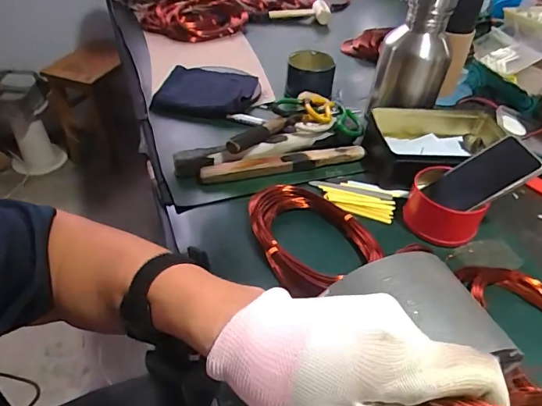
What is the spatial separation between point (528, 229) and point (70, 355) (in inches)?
51.36

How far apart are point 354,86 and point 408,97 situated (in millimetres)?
188

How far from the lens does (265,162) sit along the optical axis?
69.8 centimetres

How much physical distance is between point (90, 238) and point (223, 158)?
36.3 centimetres

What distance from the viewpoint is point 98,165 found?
76.68 inches

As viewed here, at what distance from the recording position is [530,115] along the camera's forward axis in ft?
2.790

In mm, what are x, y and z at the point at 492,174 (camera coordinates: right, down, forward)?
(307, -40, 601)

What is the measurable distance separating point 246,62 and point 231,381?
1026 millimetres

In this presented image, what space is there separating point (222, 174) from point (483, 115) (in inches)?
19.33

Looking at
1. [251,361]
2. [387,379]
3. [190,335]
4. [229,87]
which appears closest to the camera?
[387,379]

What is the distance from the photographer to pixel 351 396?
0.187 metres

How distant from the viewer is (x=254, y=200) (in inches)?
25.21

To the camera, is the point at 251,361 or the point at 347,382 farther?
the point at 251,361

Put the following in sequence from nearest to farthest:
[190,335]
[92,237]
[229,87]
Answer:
[190,335] < [92,237] < [229,87]

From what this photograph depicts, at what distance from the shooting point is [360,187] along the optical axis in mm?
709

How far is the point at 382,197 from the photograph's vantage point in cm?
68.5

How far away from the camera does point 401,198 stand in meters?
0.690

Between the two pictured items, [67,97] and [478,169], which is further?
[67,97]

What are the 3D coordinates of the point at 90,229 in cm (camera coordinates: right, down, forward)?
(-14.9, 2.2, 35.9)

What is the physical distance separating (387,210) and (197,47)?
71.0 centimetres

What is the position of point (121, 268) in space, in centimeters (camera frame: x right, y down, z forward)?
(-11.0, 4.8, 31.8)

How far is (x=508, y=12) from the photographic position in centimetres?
122.0

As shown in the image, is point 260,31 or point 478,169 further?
point 260,31
